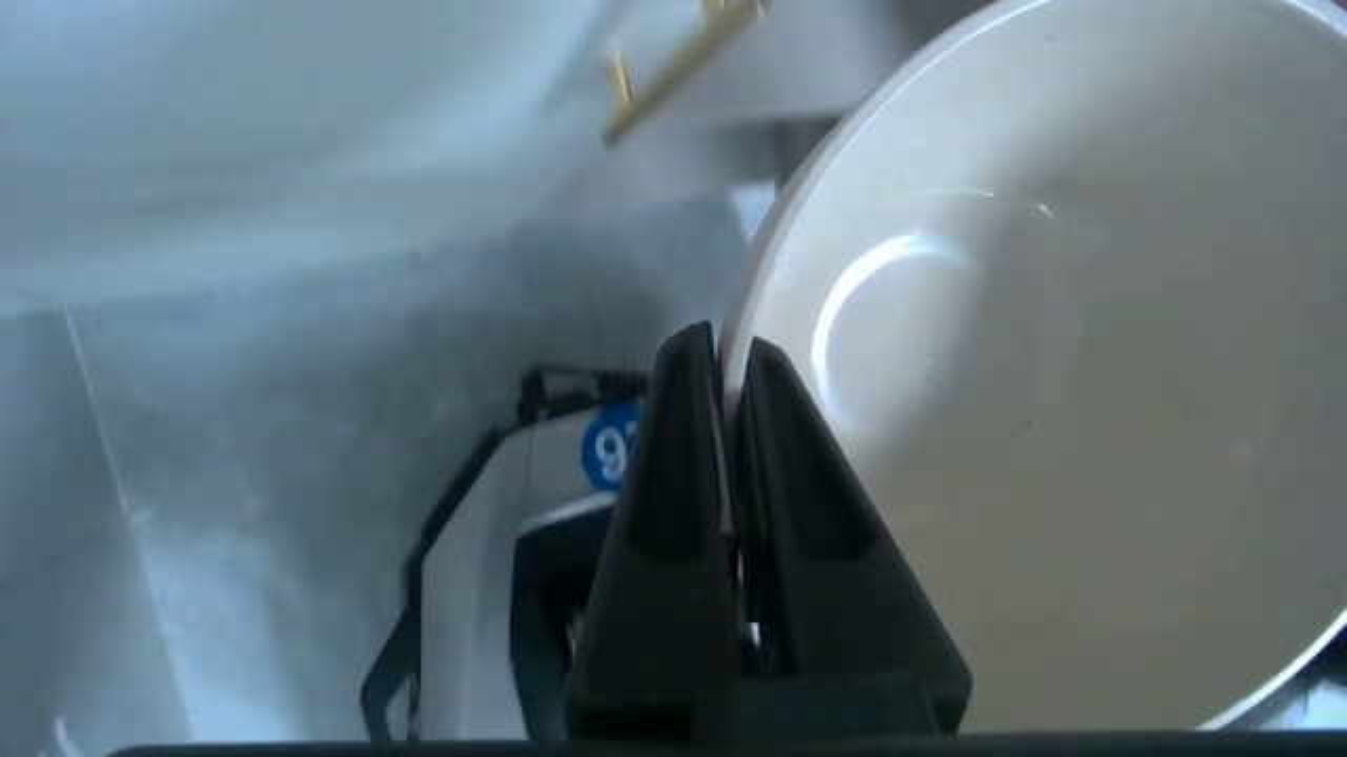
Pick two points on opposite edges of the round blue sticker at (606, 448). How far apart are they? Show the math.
Physical size ~ 8.3 cm
Edge pixels: (594, 487), (621, 405)
Size in the image = sqrt((621 - 594)**2 + (487 - 405)**2) = 86 px
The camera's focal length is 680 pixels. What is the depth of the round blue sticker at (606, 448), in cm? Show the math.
Depth = focal length * physical size / size in the image = 680 * 8.3 / 86 = 65.6 cm
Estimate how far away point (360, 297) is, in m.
0.779
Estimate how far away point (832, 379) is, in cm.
15.3
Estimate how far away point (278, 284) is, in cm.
73.8
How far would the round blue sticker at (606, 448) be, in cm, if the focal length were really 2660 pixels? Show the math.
Depth = focal length * physical size / size in the image = 2660 * 8.3 / 86 = 256.7 cm
